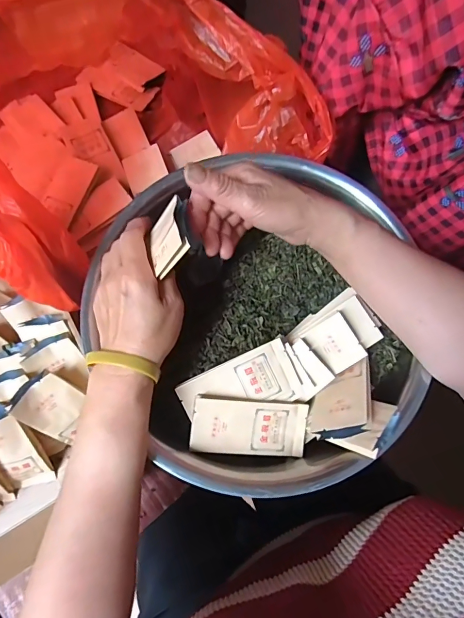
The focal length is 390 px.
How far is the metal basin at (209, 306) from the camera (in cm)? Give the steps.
Opposite edges: (83, 351), (409, 353)
Physical size ≈ 33.5 cm
Apparent size = sqrt((409 - 83)^2 + (353 - 351)^2) = 326 px
Distance = focal length * physical size / apparent size = 390 * 33.5 / 326 = 40.1 cm
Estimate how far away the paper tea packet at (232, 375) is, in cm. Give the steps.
Opposite edges: (186, 414), (293, 365)
Physical size ≈ 11.2 cm
Apparent size = sqrt((293 - 186)^2 + (414 - 365)^2) = 118 px
Distance = focal length * physical size / apparent size = 390 * 11.2 / 118 = 37.0 cm
